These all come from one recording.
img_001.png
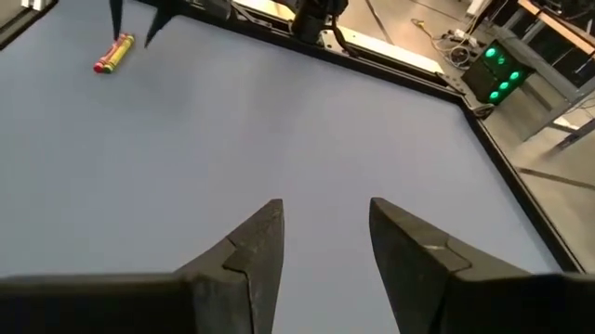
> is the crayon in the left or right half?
Left.
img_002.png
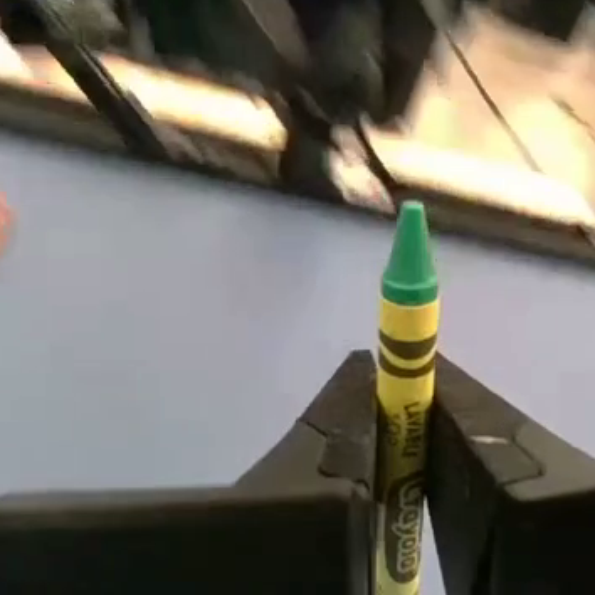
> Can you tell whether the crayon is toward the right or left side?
Right.
